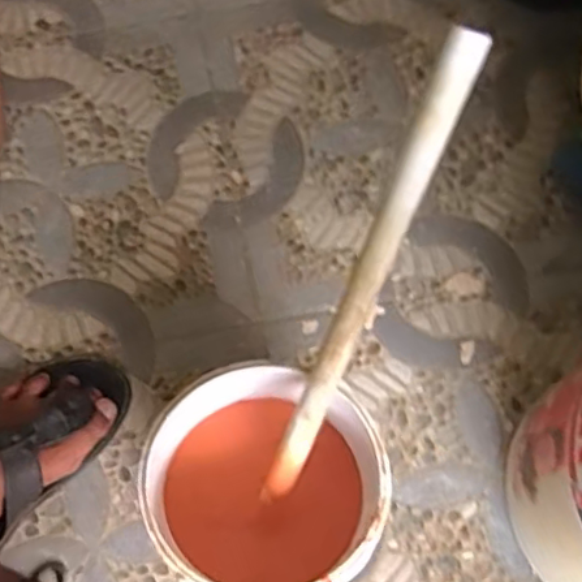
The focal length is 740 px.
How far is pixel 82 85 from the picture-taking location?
34.32 inches

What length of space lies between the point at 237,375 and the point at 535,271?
0.397m

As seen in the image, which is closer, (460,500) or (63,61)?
(460,500)

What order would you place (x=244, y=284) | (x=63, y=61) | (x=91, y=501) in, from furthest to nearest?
1. (x=63, y=61)
2. (x=244, y=284)
3. (x=91, y=501)

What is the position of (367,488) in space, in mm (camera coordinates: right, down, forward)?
(64, 166, 606)

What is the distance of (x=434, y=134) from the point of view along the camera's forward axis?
45.1 cm

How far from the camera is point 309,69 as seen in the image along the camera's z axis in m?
0.893

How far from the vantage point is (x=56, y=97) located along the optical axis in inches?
33.99

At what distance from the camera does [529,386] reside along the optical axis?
760mm

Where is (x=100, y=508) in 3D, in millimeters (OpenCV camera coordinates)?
(-187, 214, 693)

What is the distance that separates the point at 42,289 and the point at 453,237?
0.445 meters

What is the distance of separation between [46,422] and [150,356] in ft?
0.433

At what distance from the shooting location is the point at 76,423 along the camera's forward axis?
26.33 inches

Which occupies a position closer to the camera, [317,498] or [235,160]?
[317,498]

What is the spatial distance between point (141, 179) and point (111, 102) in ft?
0.340

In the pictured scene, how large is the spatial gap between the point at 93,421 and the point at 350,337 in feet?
0.987

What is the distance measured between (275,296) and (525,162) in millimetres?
327

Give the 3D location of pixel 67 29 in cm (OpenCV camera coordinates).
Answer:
(-26.8, -30.8, 90.0)

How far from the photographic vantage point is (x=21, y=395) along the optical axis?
0.702 meters

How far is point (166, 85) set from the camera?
34.44 inches

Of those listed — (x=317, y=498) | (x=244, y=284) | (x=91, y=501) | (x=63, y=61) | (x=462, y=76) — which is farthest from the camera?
(x=63, y=61)

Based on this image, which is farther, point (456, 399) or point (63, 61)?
point (63, 61)

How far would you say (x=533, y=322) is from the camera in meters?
0.787
